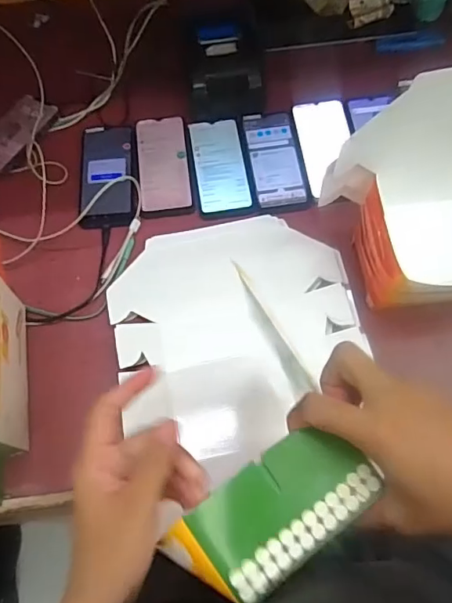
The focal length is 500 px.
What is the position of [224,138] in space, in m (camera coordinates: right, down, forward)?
(-0.002, -0.237, 0.725)

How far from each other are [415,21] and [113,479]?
872 millimetres

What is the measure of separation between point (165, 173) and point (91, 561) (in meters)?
0.536

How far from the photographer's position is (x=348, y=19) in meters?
0.829

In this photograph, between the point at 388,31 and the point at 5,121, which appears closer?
the point at 5,121

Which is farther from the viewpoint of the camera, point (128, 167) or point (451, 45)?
point (451, 45)

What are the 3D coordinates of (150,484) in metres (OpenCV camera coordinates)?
(-0.045, 0.109, 0.298)

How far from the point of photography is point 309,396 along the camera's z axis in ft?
0.977

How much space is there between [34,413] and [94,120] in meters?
0.434

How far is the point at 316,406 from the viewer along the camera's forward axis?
0.967ft

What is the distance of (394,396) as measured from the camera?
11.33 inches

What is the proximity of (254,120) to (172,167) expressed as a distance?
0.143m

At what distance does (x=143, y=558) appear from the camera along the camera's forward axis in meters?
0.285

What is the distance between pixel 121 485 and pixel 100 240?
1.401 feet

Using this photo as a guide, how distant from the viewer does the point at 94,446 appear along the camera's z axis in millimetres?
314

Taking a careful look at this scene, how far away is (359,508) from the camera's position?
0.293 m

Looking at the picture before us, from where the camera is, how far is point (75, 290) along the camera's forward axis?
2.102 ft

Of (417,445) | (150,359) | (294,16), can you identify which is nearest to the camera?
(417,445)

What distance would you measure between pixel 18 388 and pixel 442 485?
444mm

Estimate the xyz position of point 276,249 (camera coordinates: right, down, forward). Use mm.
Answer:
(66, -69, 660)

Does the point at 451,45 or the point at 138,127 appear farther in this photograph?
the point at 451,45

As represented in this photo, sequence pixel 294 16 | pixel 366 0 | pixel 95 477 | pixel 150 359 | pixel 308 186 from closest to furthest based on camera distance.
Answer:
pixel 95 477 < pixel 150 359 < pixel 308 186 < pixel 366 0 < pixel 294 16

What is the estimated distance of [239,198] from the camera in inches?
27.08
